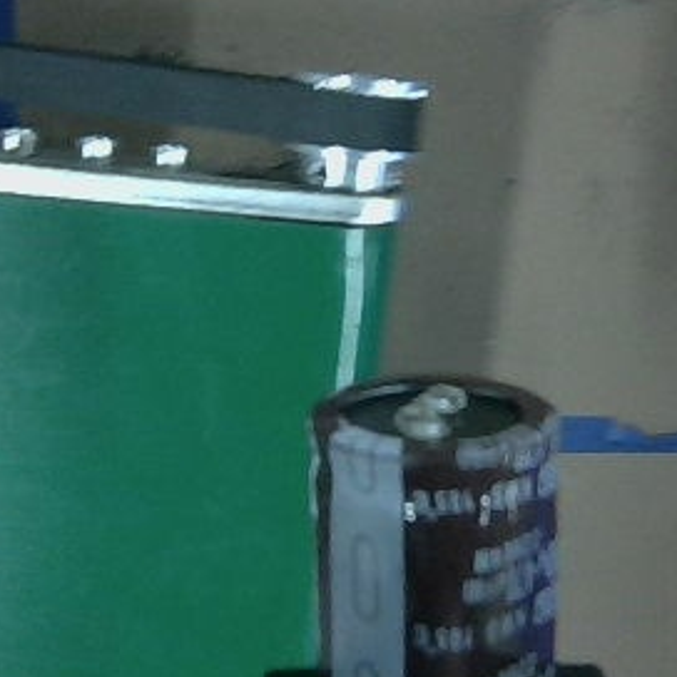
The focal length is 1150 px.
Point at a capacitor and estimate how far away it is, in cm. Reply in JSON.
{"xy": [434, 484], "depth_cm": 12.9}
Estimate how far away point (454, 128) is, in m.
0.278
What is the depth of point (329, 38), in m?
0.272
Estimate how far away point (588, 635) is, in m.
0.313
